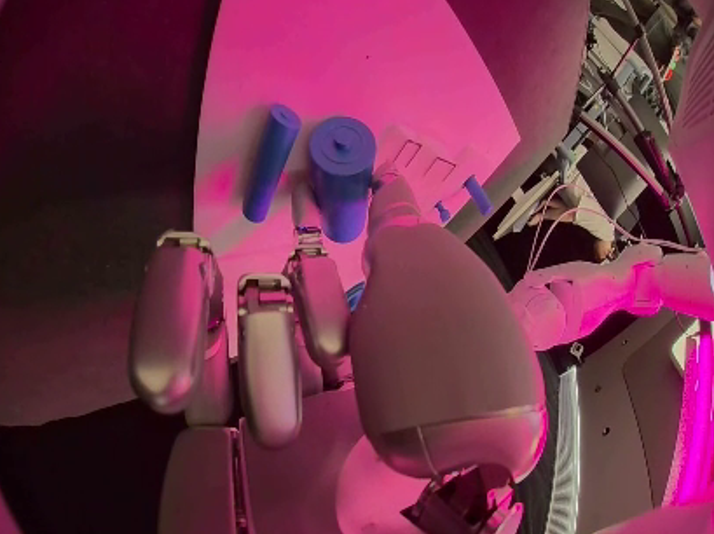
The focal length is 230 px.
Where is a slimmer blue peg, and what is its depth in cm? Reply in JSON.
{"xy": [267, 157], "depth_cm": 9.1}
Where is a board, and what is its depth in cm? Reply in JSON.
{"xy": [350, 27], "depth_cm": 8.1}
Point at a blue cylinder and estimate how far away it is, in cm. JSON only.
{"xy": [343, 175], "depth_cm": 10.8}
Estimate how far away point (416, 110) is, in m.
0.142
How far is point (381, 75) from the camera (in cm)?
10.8
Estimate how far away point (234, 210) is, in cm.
12.0
